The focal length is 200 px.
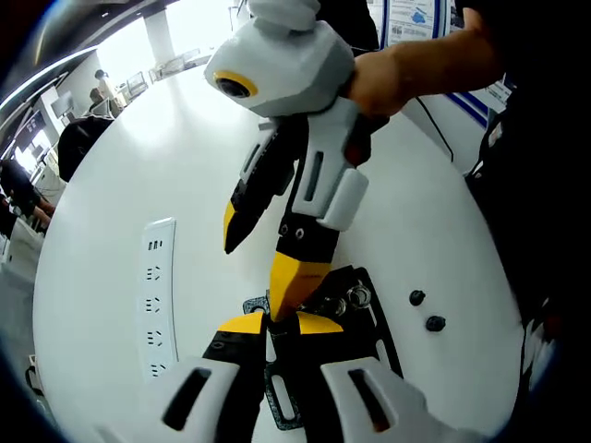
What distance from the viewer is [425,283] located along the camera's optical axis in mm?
191

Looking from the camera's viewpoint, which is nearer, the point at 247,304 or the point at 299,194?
the point at 299,194

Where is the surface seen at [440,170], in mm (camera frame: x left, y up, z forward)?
(-316, 117, 302)

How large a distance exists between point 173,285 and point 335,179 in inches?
8.53

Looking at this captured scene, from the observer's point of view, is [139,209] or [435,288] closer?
[435,288]

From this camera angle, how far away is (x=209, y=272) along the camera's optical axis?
20.8 centimetres

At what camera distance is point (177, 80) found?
33.39 inches

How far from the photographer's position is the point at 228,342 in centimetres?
7.9

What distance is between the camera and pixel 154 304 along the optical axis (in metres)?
0.18

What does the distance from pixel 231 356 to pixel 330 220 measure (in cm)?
7.9

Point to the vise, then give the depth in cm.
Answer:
[379, 337], 16.2 cm

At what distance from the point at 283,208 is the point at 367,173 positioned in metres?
0.15

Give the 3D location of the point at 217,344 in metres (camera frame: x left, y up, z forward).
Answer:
(0.034, -0.057, 0.076)

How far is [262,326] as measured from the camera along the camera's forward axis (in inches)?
3.89

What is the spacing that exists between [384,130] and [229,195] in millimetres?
363

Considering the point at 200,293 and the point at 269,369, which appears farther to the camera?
the point at 200,293

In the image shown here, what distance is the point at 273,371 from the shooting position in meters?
0.15

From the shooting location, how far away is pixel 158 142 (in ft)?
1.25
